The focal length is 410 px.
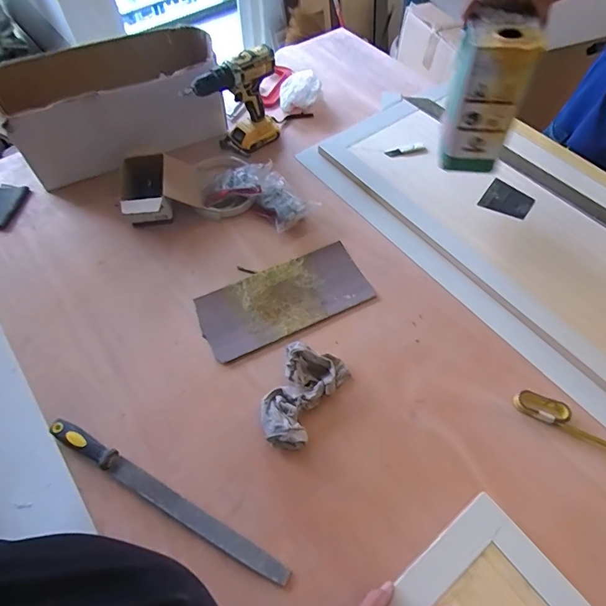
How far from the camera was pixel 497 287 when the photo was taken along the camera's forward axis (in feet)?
3.158

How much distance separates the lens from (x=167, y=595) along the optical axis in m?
0.328

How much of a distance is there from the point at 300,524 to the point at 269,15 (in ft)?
8.000

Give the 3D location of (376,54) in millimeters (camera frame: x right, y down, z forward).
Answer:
(220, -743, 1238)

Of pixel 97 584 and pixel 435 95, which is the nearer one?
pixel 97 584

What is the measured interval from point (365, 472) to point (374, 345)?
21.7cm

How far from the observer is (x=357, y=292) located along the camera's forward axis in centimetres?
78.9

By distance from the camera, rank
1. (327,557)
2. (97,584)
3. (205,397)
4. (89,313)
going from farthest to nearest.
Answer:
1. (89,313)
2. (205,397)
3. (327,557)
4. (97,584)

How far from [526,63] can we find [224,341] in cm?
65.7

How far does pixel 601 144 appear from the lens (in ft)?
3.291

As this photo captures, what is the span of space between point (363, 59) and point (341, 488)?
118.5 centimetres

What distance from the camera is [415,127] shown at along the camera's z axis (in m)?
1.004

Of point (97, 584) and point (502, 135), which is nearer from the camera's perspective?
point (97, 584)

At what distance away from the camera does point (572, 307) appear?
0.933m

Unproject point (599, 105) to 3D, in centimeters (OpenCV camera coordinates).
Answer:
(68.5, -45.7, 95.5)

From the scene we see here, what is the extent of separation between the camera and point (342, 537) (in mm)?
584

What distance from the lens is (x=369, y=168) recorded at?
98.4 cm

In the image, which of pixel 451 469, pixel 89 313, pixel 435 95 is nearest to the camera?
pixel 451 469

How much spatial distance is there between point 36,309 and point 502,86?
0.910 meters

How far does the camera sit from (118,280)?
0.817m

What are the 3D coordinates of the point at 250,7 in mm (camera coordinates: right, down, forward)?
(-274, -1540, 2158)

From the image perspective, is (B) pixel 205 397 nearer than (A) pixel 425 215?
Yes

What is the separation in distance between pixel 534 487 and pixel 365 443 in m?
0.252
